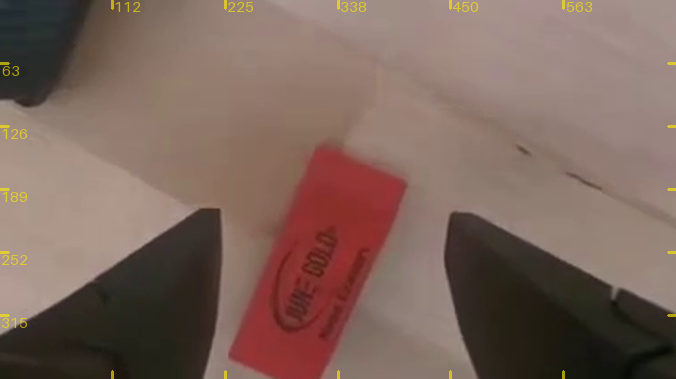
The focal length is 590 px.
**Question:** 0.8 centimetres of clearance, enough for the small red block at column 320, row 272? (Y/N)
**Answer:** N.

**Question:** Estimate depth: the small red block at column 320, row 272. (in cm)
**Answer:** 11.8

